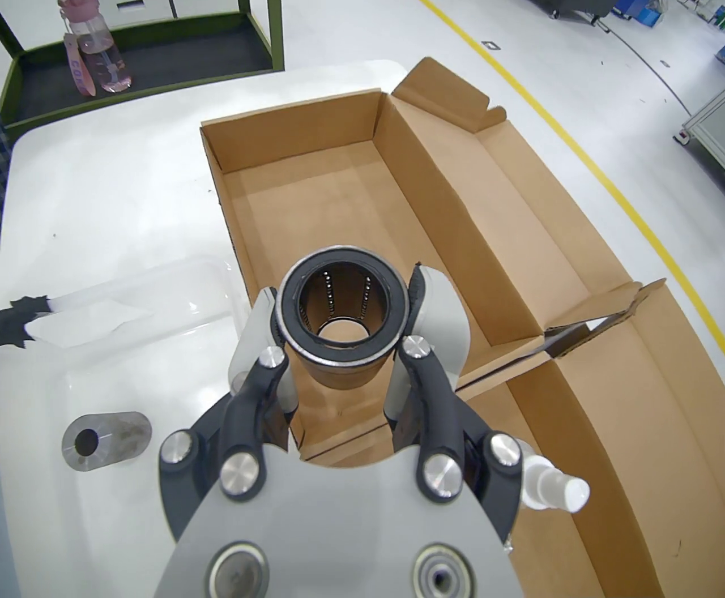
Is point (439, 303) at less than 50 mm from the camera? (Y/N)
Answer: N
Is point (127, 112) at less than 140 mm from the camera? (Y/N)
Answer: N
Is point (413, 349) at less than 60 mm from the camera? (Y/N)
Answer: N
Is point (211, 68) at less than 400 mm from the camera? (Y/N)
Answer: N
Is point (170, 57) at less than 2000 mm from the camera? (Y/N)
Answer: Y
